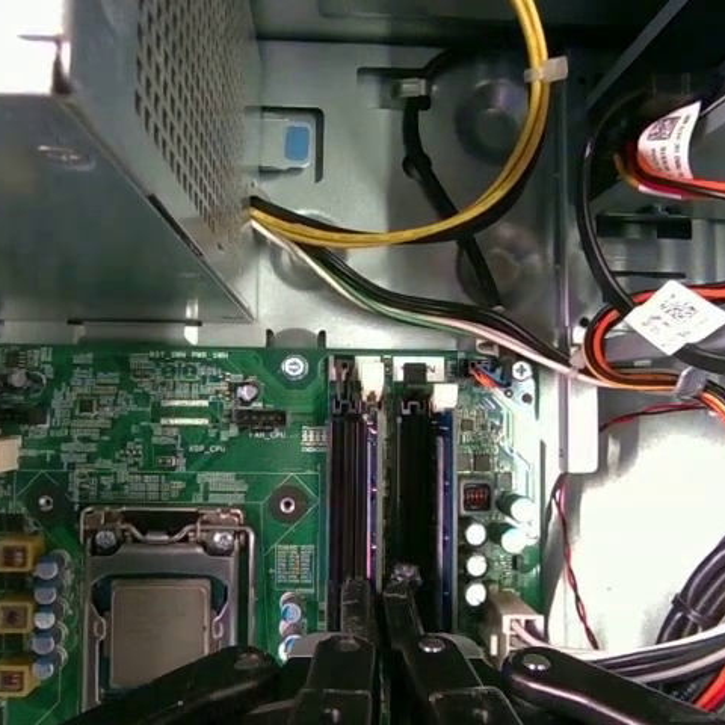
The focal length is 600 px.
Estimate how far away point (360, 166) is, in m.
0.206
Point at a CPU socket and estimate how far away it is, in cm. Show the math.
Pixel: (162, 604)
Edges: (84, 608), (253, 607)
Apparent size = sqrt((253 - 84)^2 + (608 - 607)^2) = 169 px
True size: about 5.1 cm
Depth = focal length * true size / apparent size = 600 * 5.1 / 169 = 18.1 cm
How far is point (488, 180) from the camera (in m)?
0.207
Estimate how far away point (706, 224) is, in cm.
20.3
